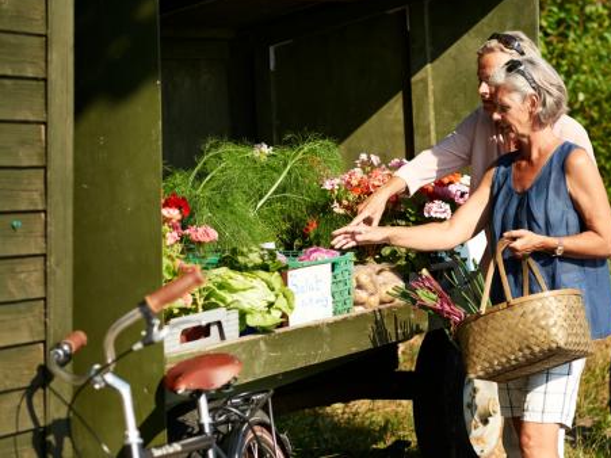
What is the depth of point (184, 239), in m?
4.883
